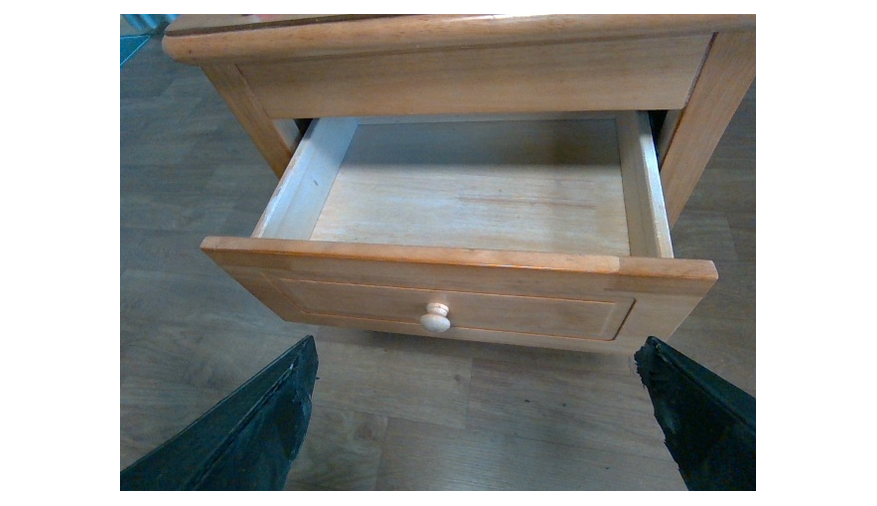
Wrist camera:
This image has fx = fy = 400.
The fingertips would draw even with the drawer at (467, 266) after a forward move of 6.0 inches.
